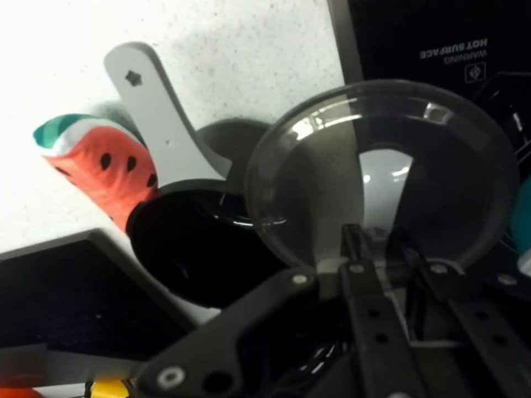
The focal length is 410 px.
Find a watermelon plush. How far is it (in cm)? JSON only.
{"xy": [95, 152], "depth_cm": 23.5}
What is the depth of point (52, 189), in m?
0.339
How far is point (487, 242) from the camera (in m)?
0.184
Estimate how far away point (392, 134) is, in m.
0.161
